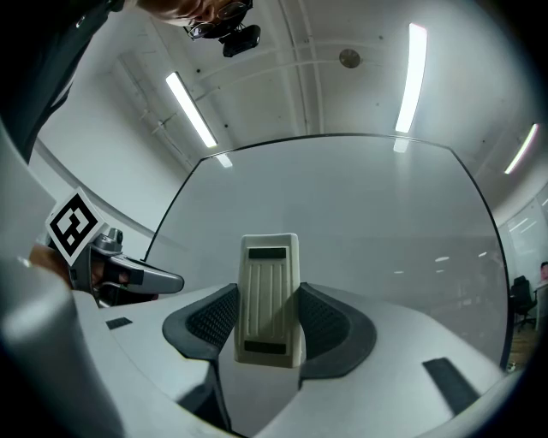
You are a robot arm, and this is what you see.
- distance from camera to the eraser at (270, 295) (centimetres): 9
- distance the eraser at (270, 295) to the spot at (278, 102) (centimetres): 246
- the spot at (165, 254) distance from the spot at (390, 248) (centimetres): 58
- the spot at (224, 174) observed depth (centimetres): 45
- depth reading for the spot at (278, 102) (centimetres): 166
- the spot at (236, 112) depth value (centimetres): 186
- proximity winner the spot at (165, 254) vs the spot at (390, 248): spot at (390, 248)
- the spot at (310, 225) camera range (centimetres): 26
